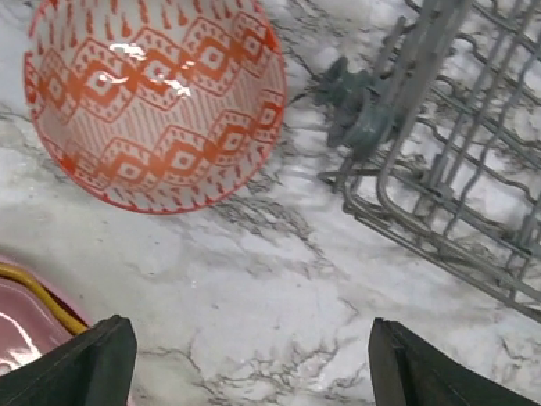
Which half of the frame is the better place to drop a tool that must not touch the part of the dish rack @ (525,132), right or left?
left

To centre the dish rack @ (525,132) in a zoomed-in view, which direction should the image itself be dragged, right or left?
left

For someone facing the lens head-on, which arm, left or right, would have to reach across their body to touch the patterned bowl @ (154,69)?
left

